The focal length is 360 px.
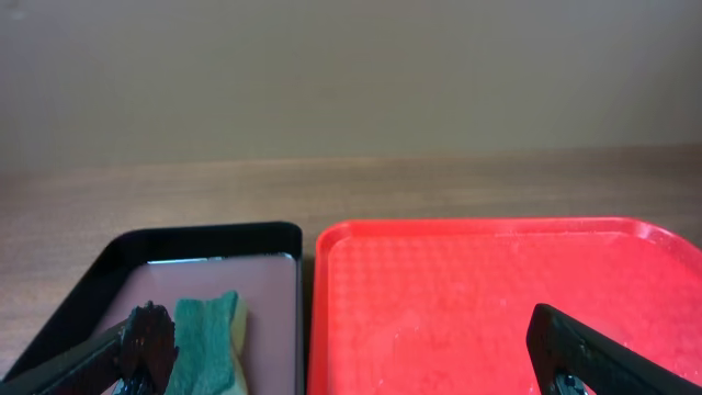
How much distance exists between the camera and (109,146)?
0.56 meters

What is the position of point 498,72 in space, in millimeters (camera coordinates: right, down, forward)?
(241, -206, 581)

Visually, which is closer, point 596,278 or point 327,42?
point 596,278

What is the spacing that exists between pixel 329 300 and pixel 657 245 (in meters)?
0.38

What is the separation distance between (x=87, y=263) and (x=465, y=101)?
0.57 metres

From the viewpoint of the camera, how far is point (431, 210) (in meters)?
0.47

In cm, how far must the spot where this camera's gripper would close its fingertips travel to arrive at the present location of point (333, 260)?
28.3

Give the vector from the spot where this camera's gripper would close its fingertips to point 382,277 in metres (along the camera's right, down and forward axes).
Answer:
(0.032, 0.044, 0.260)

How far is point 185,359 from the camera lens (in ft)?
0.81

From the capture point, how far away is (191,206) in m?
0.47

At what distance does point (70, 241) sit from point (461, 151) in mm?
587

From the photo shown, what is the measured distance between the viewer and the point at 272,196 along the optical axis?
0.50 m

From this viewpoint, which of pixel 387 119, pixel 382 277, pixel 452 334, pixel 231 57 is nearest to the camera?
pixel 452 334

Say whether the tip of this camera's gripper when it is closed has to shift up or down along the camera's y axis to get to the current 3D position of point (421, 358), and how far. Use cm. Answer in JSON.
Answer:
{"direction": "down", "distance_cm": 9.1}

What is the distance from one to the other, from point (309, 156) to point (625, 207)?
1.550 ft

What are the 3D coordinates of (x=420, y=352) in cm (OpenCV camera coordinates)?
(5.5, 12.2, 28.1)

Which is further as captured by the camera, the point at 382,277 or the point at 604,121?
the point at 604,121

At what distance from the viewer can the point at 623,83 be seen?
0.62m

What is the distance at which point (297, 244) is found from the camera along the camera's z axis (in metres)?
0.37

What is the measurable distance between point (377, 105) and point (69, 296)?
1.523 ft

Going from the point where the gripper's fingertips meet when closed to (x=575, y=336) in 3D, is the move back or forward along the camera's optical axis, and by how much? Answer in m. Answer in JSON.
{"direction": "back", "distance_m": 0.019}

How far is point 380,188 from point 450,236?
0.14 meters

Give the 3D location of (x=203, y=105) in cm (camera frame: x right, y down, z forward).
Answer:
(-22.7, -14.2, 54.5)

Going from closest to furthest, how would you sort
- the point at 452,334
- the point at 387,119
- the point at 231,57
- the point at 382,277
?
the point at 452,334 → the point at 382,277 → the point at 231,57 → the point at 387,119

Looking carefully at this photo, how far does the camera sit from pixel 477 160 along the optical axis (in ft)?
2.00

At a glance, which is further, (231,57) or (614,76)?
(614,76)

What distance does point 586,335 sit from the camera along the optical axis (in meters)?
0.07
